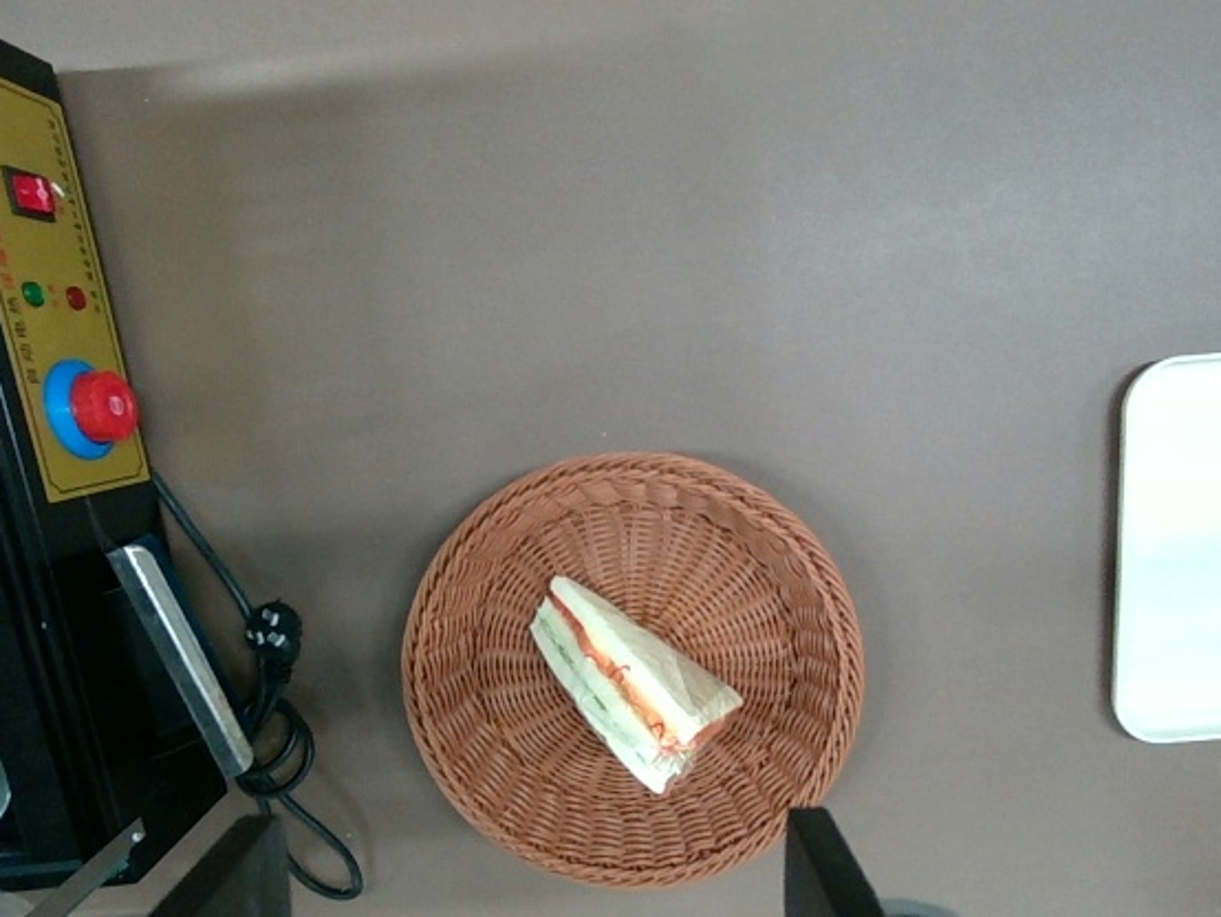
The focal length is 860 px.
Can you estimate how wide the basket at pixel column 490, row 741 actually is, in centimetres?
29.1 centimetres
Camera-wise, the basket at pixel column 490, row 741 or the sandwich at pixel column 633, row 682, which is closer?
the sandwich
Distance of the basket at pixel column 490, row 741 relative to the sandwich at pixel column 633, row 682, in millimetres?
148 millimetres
